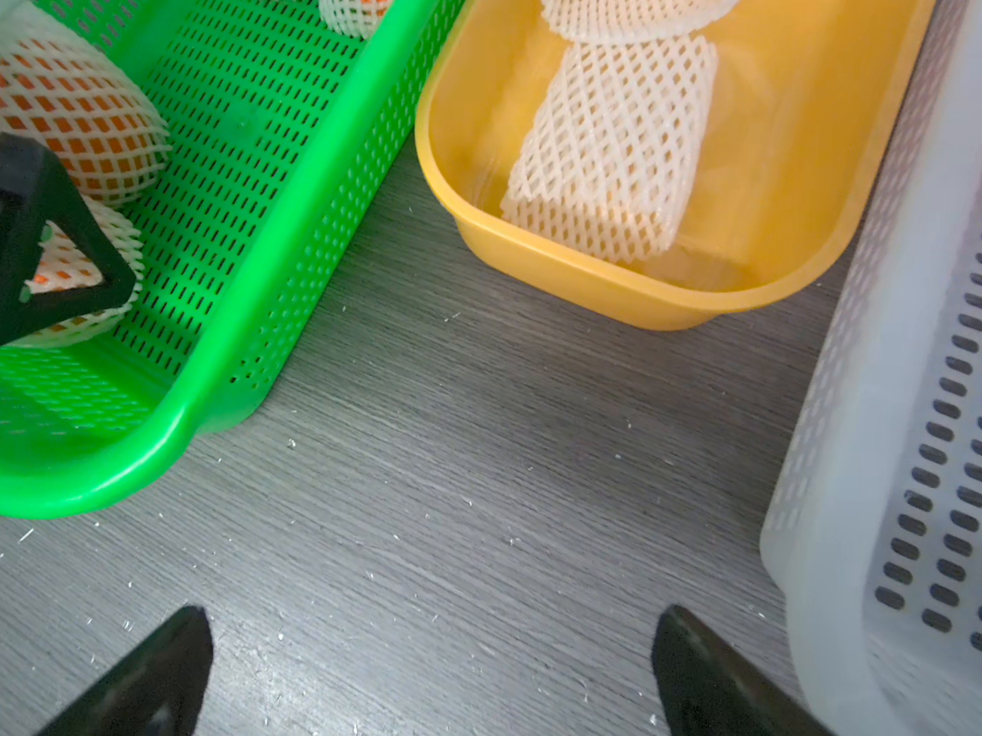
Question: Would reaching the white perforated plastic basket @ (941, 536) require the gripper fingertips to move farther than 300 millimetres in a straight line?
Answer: No

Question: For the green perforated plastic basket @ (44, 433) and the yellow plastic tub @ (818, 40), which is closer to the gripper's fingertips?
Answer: The green perforated plastic basket

